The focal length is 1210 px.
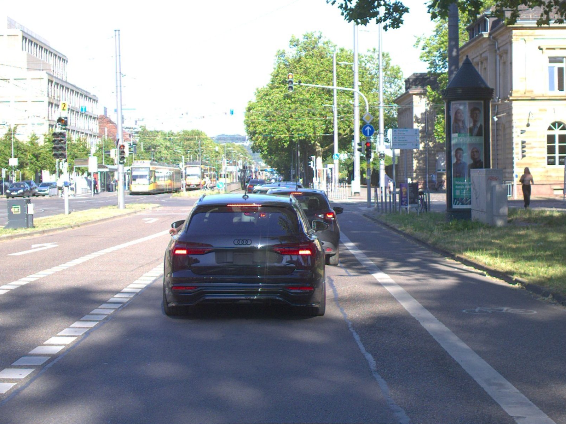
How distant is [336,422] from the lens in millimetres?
7982

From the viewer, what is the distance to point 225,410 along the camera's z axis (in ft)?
27.3

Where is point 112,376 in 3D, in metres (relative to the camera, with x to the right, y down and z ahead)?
(-1.37, 1.31, 9.74)

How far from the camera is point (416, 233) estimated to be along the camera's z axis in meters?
34.5

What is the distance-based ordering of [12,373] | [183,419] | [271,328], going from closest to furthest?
[183,419] < [12,373] < [271,328]

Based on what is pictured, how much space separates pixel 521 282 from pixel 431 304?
11.8ft

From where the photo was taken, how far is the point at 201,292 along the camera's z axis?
13.4 metres

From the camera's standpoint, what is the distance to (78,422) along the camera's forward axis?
7.92 meters

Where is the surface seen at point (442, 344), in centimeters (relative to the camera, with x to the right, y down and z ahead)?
(154, 127, 1173)

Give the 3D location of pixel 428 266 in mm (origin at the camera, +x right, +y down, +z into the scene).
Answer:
(2775, 1033, 23044)

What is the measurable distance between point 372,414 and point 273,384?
1285 mm

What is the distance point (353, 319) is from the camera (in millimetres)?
14130

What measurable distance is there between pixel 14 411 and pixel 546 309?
27.7 feet

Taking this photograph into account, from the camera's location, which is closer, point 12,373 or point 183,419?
point 183,419

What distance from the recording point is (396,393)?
897 cm

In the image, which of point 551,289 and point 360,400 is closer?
point 360,400

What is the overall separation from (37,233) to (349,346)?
71.1 ft

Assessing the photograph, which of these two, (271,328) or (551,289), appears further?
(551,289)

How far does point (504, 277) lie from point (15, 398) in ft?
41.2

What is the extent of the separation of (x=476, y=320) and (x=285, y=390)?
5.29m

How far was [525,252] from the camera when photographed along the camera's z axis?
78.8ft

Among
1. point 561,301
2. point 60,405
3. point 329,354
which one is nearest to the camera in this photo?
point 60,405

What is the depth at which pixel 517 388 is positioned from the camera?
924 cm
